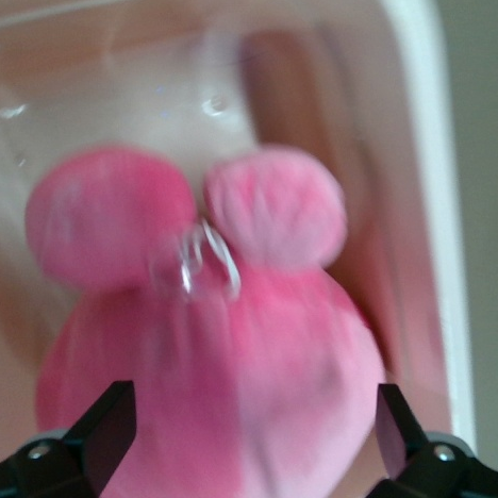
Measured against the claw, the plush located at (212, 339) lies left.
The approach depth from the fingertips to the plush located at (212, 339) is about 2 centimeters.
